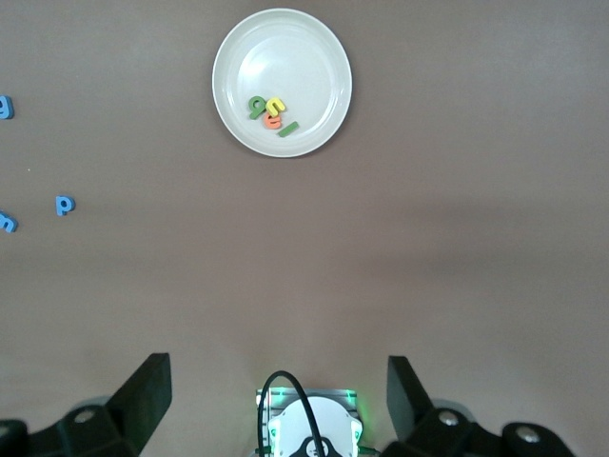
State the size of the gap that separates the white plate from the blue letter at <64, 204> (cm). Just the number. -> 28.9
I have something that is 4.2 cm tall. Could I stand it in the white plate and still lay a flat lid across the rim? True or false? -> false
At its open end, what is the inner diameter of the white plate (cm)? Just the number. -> 18.7
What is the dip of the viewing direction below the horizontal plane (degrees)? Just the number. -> 72
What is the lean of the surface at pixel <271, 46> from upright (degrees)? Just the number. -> 87
